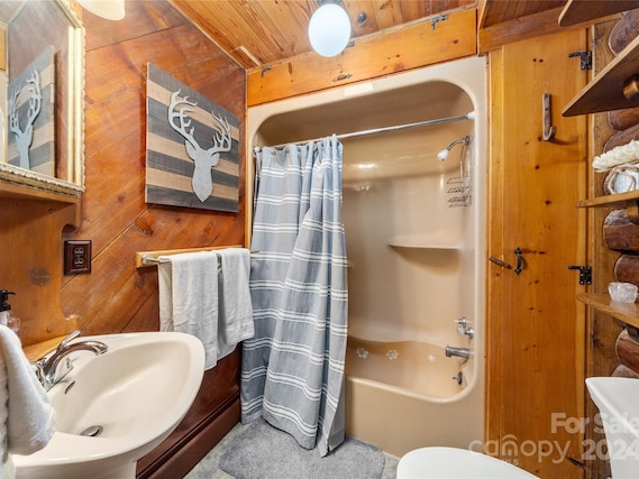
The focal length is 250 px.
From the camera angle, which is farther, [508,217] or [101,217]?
[508,217]

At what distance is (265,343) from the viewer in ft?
5.28

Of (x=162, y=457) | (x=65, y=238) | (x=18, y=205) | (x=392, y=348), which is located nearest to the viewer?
(x=18, y=205)

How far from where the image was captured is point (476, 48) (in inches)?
49.6

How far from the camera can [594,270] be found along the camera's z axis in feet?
3.53

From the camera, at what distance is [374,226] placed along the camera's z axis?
82.0 inches

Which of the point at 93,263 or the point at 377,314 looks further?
the point at 377,314

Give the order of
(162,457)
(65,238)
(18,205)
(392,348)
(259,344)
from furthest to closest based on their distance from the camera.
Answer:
(392,348)
(259,344)
(162,457)
(65,238)
(18,205)

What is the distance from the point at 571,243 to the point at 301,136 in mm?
1718

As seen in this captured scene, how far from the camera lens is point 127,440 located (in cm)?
50

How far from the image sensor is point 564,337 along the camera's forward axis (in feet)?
3.69

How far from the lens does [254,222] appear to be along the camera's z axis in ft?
5.34

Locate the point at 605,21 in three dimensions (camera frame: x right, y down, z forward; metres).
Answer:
(1.15, -0.88, 1.08)

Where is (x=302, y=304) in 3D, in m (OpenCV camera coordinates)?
(-0.11, 0.38, 1.48)

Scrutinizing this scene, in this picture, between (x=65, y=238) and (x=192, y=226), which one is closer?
(x=65, y=238)

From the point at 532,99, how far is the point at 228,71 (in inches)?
63.4

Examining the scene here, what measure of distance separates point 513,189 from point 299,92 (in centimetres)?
129

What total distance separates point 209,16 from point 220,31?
0.33 ft

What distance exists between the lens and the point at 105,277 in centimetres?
93

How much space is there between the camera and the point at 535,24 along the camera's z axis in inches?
45.8

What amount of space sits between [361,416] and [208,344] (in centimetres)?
93

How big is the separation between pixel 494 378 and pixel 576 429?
325 mm

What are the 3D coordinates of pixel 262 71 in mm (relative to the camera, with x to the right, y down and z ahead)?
(-389, -1119, 1652)
